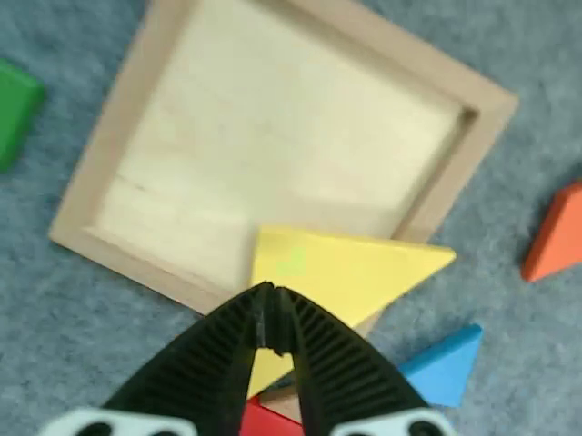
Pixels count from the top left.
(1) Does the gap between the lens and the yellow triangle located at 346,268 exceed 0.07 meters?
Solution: yes
